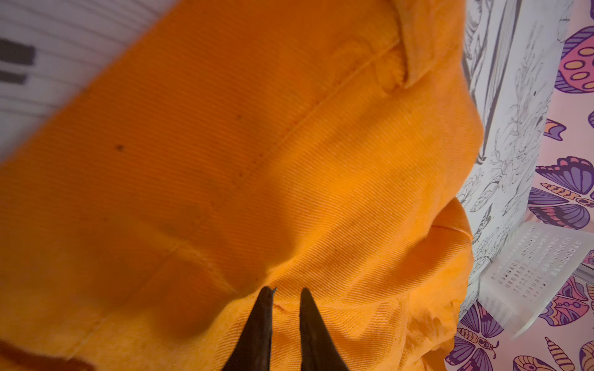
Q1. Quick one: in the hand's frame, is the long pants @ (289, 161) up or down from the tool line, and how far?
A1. up by 0.061 m

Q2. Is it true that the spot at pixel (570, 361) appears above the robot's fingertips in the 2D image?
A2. no

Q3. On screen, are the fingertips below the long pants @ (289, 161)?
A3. yes

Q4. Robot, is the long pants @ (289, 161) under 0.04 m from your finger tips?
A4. no

